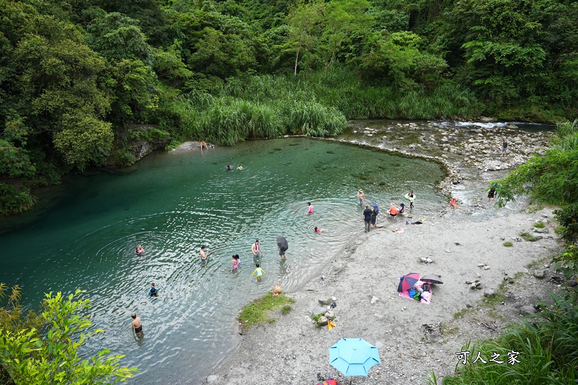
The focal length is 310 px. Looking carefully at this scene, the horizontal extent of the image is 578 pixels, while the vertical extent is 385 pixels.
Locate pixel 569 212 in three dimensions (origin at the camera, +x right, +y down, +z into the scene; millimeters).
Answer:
(6978, 490, 7707)

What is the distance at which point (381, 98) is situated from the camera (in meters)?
37.7

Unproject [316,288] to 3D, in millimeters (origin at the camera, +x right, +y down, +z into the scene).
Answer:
(1085, 3815, 12227)

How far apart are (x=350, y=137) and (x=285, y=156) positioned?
8.35 meters

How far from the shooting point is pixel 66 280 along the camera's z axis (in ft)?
44.5

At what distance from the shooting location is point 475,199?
18984 millimetres

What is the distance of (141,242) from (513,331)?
51.7 feet

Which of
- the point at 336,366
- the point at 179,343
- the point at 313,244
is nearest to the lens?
the point at 336,366

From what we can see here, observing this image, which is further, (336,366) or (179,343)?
(179,343)

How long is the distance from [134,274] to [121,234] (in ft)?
13.5

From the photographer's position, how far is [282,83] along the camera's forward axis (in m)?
40.0

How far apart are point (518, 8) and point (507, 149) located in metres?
17.2

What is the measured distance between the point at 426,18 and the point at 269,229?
44139mm

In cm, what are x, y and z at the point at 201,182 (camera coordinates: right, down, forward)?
(-660, -74, 2330)

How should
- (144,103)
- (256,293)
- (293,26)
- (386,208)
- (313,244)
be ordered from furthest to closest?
(293,26) → (144,103) → (386,208) → (313,244) → (256,293)

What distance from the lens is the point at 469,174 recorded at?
22.8m

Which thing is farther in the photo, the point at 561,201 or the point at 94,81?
the point at 94,81

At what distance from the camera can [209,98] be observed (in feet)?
113

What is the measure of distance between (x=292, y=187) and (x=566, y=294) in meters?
15.6

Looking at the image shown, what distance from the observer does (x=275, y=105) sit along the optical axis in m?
34.9

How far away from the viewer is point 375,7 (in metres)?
45.2

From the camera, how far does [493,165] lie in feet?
76.7
